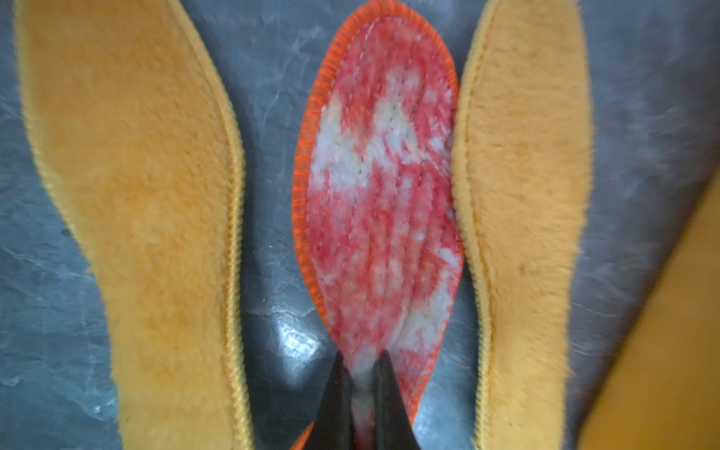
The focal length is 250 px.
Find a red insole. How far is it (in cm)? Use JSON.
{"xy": [378, 247], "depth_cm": 8.7}
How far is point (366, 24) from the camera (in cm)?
8.4
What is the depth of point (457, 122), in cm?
9.6
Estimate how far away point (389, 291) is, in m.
0.088
